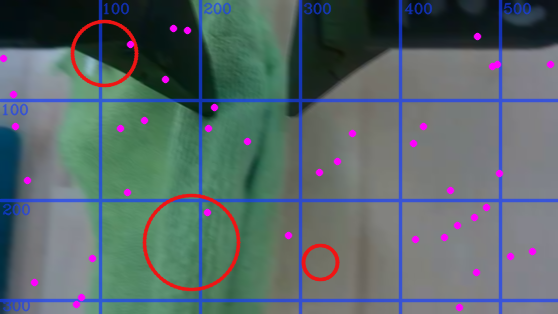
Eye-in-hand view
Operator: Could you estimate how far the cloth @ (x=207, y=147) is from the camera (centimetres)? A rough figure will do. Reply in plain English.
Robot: I'd estimate 10 cm.
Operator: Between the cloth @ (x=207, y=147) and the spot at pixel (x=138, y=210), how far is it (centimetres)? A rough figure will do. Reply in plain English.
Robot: Somewhere around 8 cm.
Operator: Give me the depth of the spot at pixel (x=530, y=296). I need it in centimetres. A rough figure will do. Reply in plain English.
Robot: Its depth is about 10 cm.
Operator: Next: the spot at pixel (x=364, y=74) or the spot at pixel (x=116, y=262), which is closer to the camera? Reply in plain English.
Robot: The nearer one is the spot at pixel (x=364, y=74).
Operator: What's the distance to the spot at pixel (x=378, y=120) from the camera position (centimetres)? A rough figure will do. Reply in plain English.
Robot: I'd estimate 12 cm.
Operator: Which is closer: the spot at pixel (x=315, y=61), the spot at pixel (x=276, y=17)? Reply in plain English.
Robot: That's the spot at pixel (x=315, y=61).
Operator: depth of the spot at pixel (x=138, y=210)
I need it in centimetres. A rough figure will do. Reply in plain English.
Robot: 15 cm, roughly.
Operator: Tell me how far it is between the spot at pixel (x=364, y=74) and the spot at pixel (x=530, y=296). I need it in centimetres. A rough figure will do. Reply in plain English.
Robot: The distance is about 10 cm.
